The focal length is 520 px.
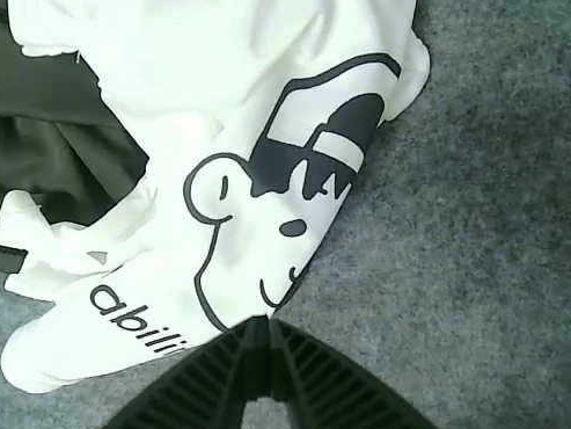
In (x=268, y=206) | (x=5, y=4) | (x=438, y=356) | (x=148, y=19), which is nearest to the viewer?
(x=148, y=19)

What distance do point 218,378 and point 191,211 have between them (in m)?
0.093

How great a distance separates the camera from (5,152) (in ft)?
0.773

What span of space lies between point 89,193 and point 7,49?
0.215 ft

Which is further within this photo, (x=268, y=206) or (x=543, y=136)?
(x=543, y=136)

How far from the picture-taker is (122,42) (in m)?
0.173

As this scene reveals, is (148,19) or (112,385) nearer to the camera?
(148,19)

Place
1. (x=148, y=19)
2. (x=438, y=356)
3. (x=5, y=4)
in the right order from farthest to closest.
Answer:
(x=438, y=356) → (x=5, y=4) → (x=148, y=19)

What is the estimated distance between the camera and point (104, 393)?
268 mm

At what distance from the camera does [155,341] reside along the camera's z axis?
0.224 metres

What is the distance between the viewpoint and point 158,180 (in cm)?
21.9

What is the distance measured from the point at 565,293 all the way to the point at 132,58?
8.23 inches

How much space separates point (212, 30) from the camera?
174 mm

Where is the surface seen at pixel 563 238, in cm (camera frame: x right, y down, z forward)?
(12.8, 1.1, 23.8)

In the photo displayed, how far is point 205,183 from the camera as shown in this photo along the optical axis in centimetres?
18.7

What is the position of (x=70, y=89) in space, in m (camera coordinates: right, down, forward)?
(-0.087, -0.050, 0.217)

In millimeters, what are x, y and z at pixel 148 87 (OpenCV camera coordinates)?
(-45, -42, 177)

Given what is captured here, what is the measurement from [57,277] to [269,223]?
100mm

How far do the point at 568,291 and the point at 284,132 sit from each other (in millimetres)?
153

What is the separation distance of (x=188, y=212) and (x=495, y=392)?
16.7cm

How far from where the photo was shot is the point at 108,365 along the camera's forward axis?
0.763ft

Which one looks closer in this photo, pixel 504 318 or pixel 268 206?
pixel 268 206

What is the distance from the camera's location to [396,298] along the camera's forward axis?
0.813 feet
